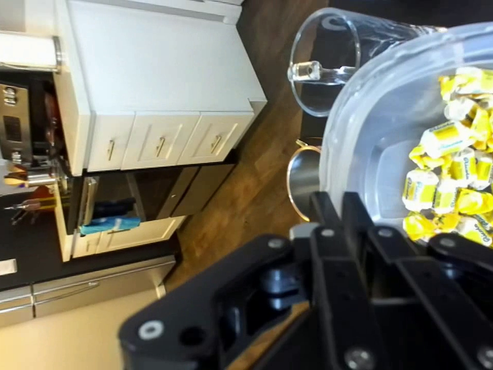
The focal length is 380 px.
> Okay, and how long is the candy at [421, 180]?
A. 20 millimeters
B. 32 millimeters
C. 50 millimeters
A
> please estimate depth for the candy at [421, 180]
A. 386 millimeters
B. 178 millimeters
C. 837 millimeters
B
